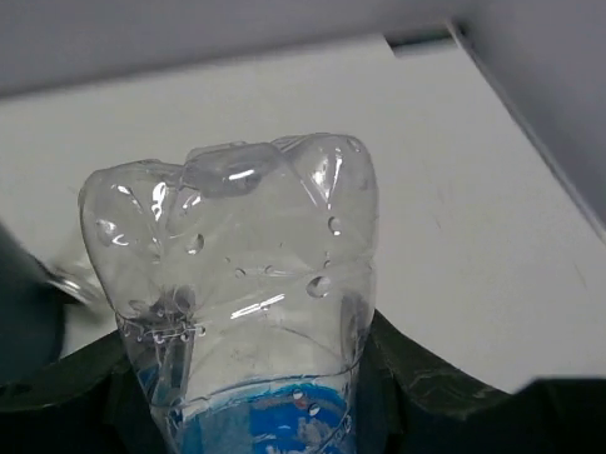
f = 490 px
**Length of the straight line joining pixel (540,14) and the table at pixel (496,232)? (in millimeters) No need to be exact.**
~320mm

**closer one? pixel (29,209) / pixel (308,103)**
pixel (29,209)

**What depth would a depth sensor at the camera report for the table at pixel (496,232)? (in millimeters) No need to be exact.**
~576mm

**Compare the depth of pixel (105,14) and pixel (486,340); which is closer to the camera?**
pixel (486,340)

